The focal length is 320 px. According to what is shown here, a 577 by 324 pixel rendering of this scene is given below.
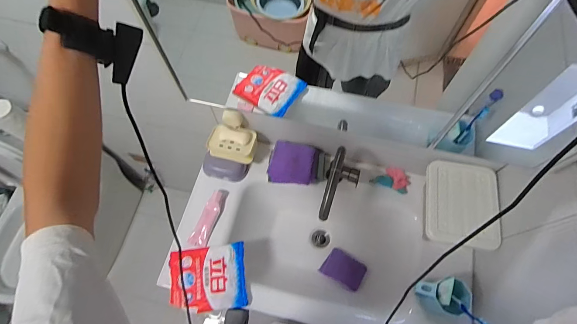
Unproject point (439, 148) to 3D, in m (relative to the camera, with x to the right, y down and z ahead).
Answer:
(0.431, -0.040, 0.909)

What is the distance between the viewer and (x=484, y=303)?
77.9 cm

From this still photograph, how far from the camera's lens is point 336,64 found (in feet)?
3.318

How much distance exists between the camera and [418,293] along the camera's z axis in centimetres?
76.7

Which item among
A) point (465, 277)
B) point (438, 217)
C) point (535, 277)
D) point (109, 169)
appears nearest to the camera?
point (535, 277)

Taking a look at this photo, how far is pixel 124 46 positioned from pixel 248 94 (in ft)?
2.291

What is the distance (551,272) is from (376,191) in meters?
0.451

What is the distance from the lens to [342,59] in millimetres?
981

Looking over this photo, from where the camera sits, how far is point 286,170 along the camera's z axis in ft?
3.034

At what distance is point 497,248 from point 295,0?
188.0 cm

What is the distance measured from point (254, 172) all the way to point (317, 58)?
0.426 metres

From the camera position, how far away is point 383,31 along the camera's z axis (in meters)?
0.894

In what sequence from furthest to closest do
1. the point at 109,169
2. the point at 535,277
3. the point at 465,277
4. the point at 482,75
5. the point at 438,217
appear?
the point at 109,169 > the point at 482,75 > the point at 465,277 > the point at 438,217 > the point at 535,277

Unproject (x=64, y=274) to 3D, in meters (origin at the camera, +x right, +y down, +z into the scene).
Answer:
(-0.194, 0.098, 0.278)

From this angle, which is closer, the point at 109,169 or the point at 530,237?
the point at 530,237

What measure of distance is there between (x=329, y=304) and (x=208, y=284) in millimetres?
373

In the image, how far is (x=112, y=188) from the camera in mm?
1591

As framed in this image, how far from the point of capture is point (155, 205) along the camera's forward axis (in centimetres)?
182.2

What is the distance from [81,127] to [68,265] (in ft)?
0.495

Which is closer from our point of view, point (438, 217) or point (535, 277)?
point (535, 277)

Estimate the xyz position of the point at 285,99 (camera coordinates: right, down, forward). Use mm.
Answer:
(-9, -208, 1071)

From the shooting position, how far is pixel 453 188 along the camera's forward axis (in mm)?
802
